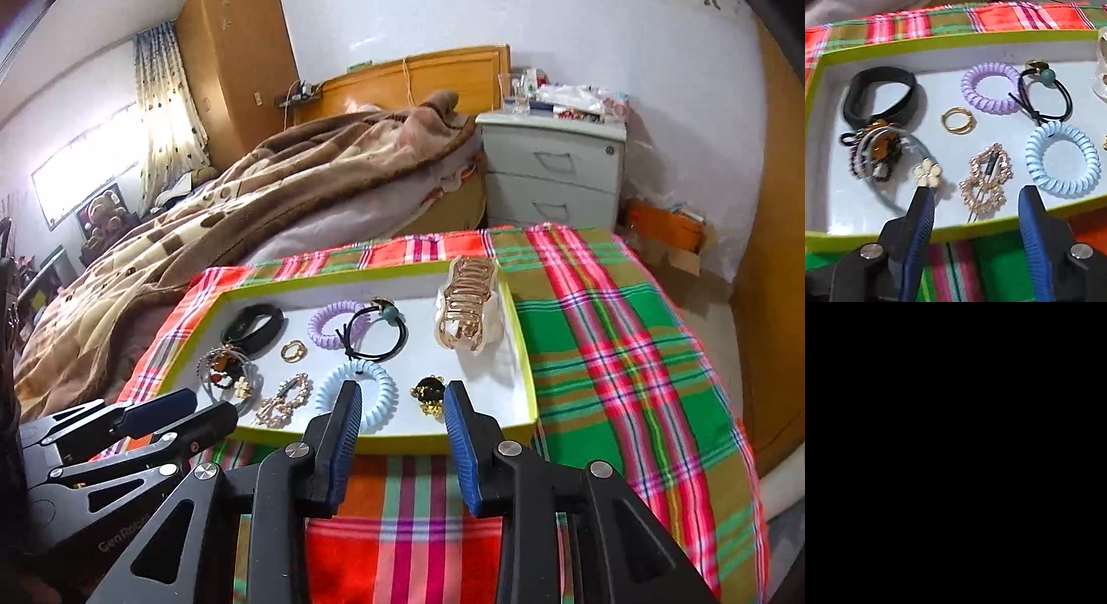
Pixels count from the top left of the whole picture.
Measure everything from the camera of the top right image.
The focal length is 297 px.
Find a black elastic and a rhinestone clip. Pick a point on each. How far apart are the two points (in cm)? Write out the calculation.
Black elastic: at (1042, 95), depth ≈ 23.4 cm
Rhinestone clip: at (987, 179), depth ≈ 18.1 cm
Gap in the image plane ≈ 7.3 cm
Depth gap = 23.4 - 18.1 = 5.3 cm
Total distance = √(gap in the image plane² + depth gap²) = √(7.3² + 5.3²) = 9.0 cm
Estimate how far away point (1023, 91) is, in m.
0.22
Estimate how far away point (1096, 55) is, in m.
0.27
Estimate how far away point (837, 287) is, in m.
0.06
